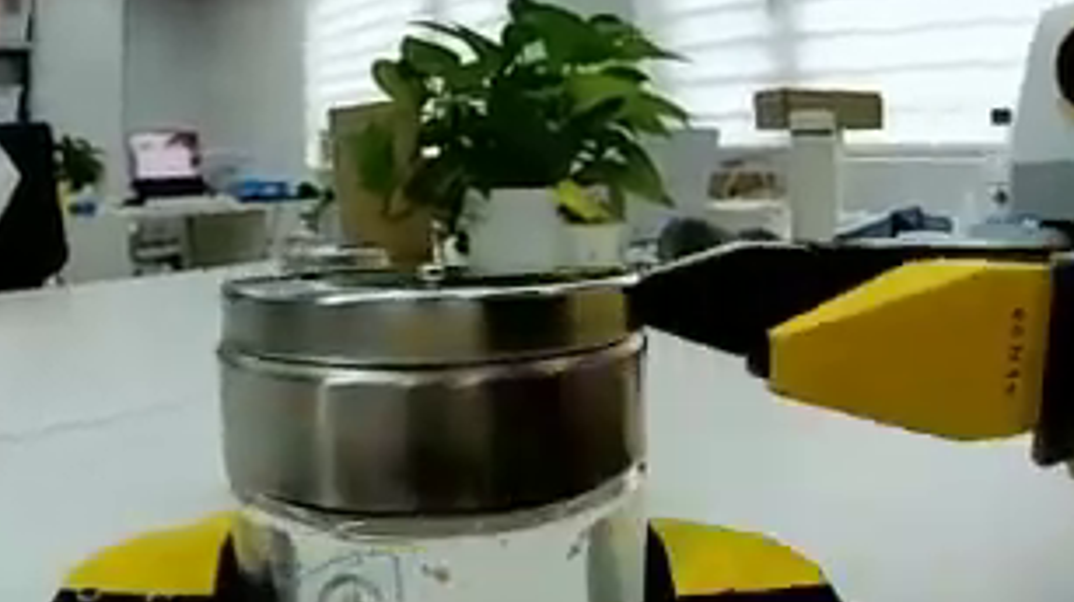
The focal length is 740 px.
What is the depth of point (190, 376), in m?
0.55
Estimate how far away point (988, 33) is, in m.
1.66
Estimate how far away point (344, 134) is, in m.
1.09
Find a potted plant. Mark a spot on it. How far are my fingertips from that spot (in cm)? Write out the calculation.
Where the fingertips would meet: at (435, 486), depth ~ 12.4 cm
Potted plant: at (533, 120), depth ~ 83.5 cm
Forward = object depth - fingertip depth = 83.5 - 12.4 = 71.1 cm
Right of the fingertips ~ 9.8 cm
Down from the fingertips ~ -14.4 cm
Straight-line distance = sqrt(forward**2 + right**2 + down**2) = sqrt(71.1**2 + 9.8**2 + (-14.4)**2) = 73.2 cm
